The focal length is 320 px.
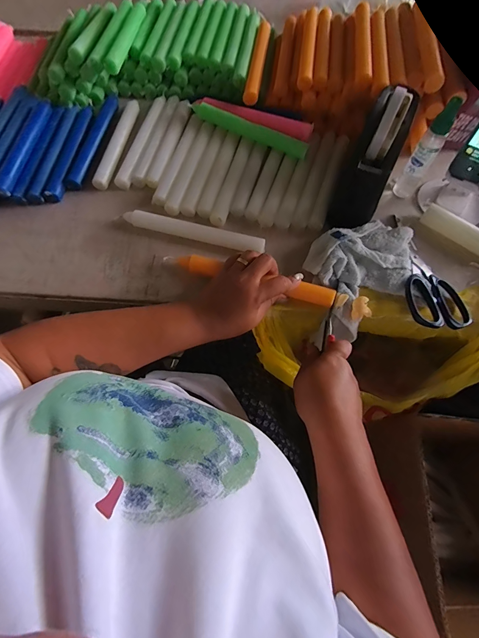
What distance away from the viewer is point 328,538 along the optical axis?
11.04 inches

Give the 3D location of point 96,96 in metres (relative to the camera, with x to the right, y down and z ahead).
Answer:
(-0.251, -0.392, 0.550)

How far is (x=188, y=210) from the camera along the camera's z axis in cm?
45.3

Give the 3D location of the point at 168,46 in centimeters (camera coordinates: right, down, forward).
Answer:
(-12.2, -47.0, 53.8)

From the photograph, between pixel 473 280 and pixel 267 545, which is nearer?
pixel 267 545

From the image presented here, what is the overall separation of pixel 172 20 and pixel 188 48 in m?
0.104

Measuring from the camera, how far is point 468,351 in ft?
1.422

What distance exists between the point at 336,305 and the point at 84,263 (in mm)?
342

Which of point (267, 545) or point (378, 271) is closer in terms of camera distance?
point (267, 545)

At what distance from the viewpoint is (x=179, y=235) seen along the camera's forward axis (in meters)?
0.442

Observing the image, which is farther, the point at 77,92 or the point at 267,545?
the point at 77,92

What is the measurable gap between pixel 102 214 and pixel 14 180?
0.424 feet

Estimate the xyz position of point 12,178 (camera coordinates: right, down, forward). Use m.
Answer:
(-0.323, -0.200, 0.445)

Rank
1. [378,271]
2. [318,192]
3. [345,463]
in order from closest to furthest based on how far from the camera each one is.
1. [345,463]
2. [378,271]
3. [318,192]

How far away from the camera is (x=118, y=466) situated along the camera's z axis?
20.2 cm

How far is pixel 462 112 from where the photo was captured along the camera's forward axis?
1.534ft

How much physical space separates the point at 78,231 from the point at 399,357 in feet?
1.757

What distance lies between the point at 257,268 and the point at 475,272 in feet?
0.996

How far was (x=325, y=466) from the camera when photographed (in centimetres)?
30.4

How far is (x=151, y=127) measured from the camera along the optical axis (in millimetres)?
508

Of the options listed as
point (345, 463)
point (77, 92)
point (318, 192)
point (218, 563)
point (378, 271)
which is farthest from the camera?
point (77, 92)

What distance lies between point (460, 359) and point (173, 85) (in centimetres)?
64.3

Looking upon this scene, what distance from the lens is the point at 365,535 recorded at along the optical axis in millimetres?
276
